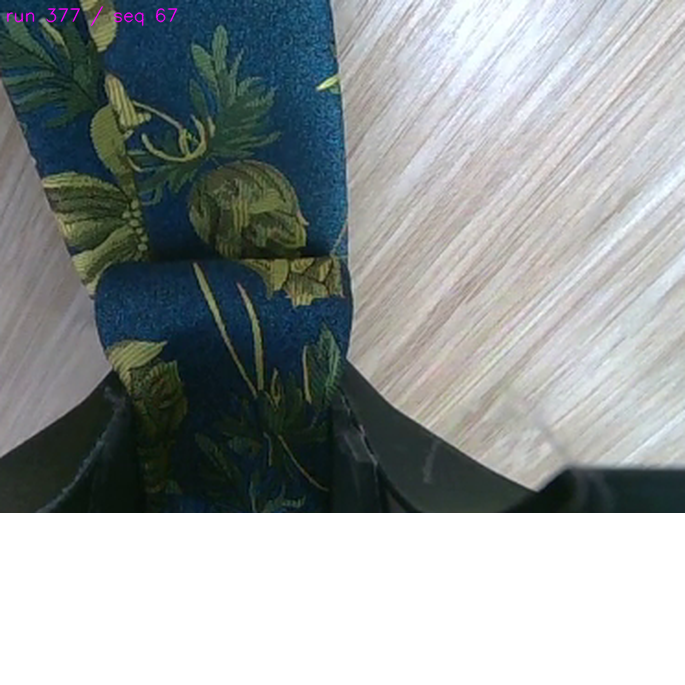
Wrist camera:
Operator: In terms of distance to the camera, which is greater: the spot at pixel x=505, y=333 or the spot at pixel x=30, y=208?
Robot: The spot at pixel x=505, y=333
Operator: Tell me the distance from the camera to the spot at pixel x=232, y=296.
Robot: Around 0.109 m
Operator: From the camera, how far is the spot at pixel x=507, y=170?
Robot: Around 0.135 m
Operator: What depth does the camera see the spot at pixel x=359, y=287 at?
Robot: Around 0.145 m
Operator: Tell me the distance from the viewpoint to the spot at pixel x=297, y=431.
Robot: Around 0.113 m
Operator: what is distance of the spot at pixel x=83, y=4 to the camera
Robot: Around 0.095 m
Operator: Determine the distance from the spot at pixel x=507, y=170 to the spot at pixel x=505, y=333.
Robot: Around 0.039 m
